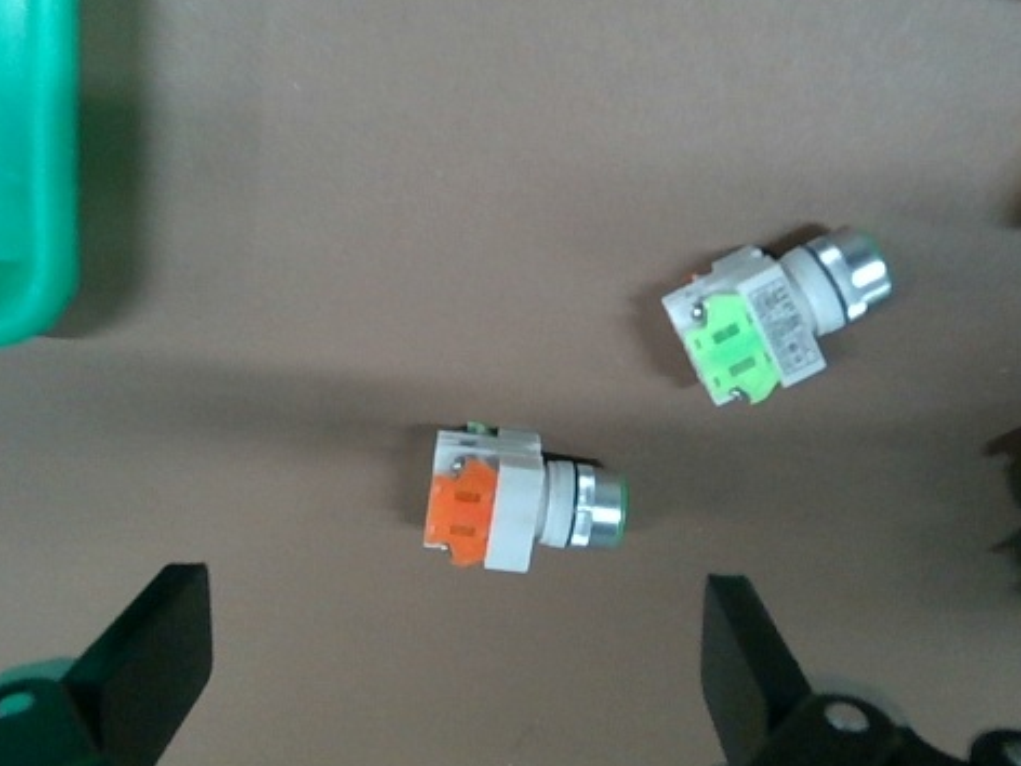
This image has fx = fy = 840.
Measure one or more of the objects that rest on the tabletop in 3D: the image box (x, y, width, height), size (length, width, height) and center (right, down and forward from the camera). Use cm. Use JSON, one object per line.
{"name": "green and white switch", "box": [662, 229, 229, 176], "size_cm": [6.3, 3.9, 2.9], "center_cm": [8.2, -2.5, 25.7]}
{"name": "orange and white switch", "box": [424, 424, 203, 149], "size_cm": [6.2, 3.8, 2.9], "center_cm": [0.5, 3.6, 27.9]}

